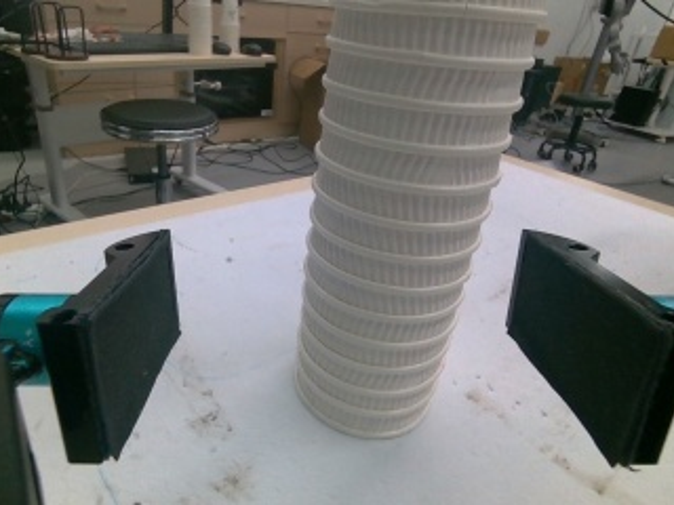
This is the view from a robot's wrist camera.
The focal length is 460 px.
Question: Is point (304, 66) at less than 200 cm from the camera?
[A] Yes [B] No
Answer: B

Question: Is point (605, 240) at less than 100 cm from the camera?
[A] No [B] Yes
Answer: B

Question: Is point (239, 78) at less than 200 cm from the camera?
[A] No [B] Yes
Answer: A

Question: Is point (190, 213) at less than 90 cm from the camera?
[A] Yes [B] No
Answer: A

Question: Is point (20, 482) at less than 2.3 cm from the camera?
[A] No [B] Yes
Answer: A

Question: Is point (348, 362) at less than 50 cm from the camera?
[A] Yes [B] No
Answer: A

